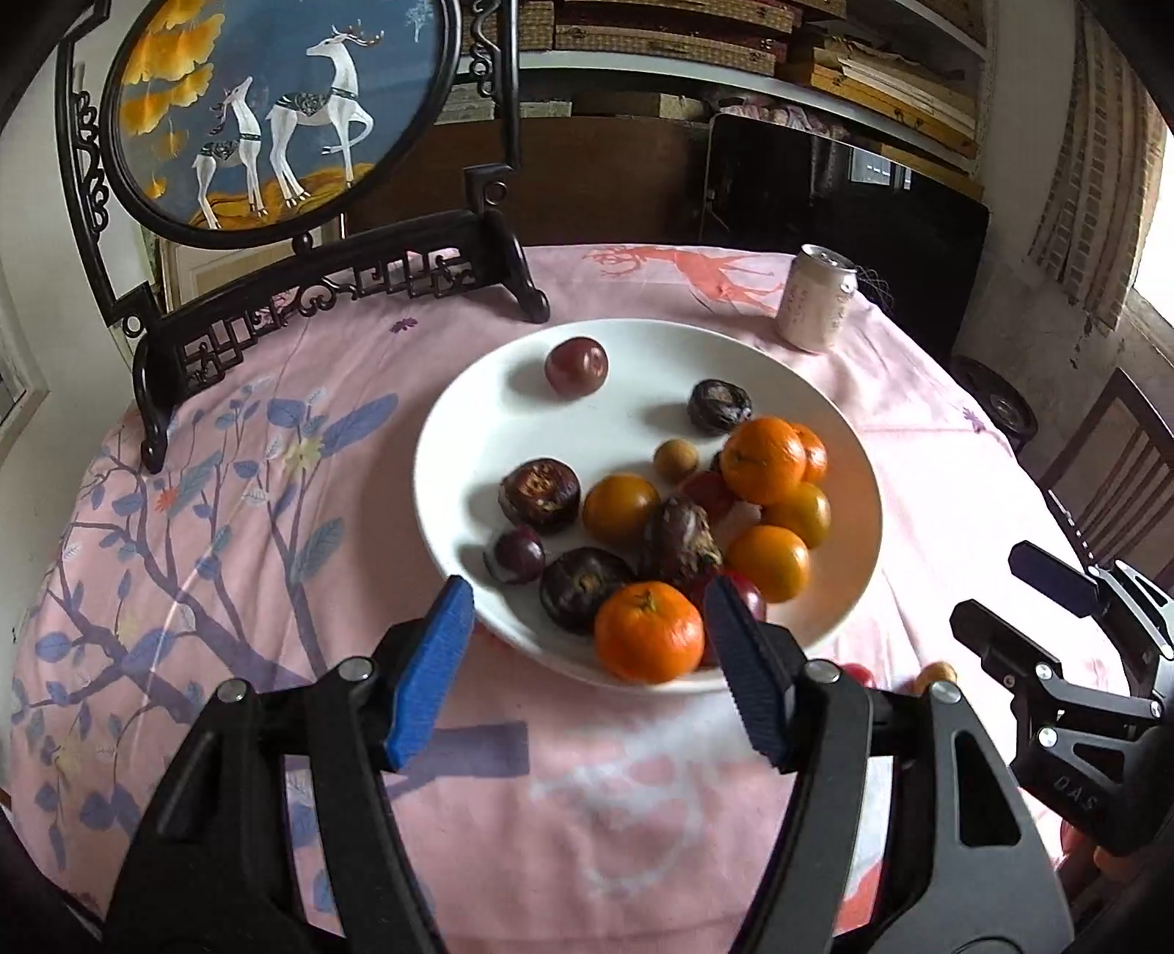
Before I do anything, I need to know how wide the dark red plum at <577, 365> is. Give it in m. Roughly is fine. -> roughly 0.04 m
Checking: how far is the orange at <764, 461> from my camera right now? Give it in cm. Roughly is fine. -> roughly 19 cm
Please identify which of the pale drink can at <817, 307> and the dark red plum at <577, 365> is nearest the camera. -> the dark red plum
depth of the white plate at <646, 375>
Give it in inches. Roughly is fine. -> roughly 12 in
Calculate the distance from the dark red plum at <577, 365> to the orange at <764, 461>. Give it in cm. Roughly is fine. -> roughly 14 cm
